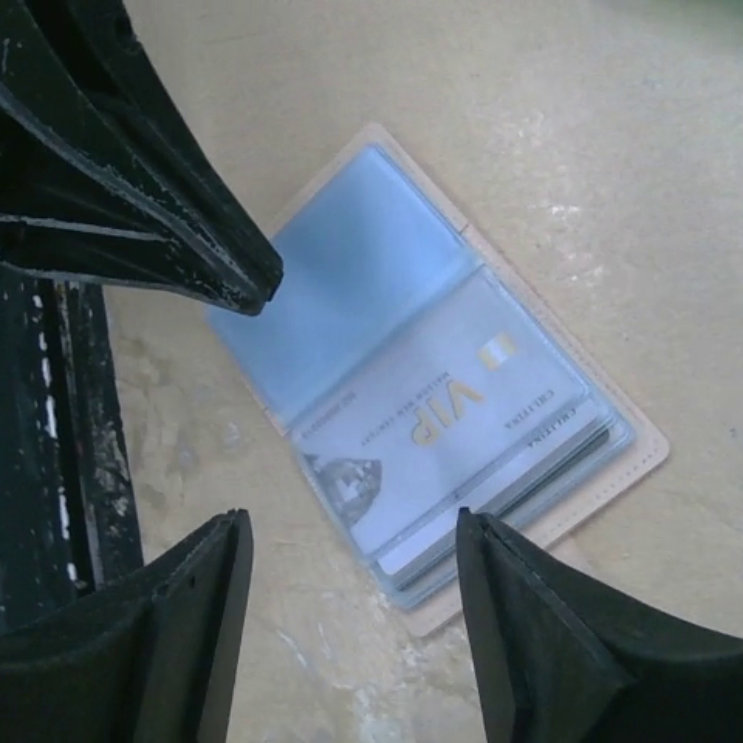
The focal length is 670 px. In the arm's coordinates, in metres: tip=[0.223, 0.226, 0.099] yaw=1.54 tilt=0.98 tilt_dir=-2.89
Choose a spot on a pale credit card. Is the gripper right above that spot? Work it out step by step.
Pale credit card: at (417, 429)
Where the gripper would land: (441, 532)
Error right in the picture ≈ -0.008 m
Error up in the picture ≈ 0.033 m
Picture right, in the arm's axes = (cos(yaw), sin(yaw)) = (cos(1.54), sin(1.54)) = (0.031, 1.000)
Picture up, in the arm's axes = (-sin(yaw), cos(yaw)) = (-1.000, 0.031)
Move = error right · picture right + error up · picture up = -0.008 · (0.031, 1.000) + 0.033 · (-1.000, 0.031) = (-0.033, -0.007) m
Target = tip + move = (0.223, 0.226) + (-0.033, -0.007) = (0.190, 0.219) m
Distance to move = √((-0.033)² + (-0.007)²) = 0.034 m
Lined up (within 0.02 m)? 0.034 ≥ 0.02, so no
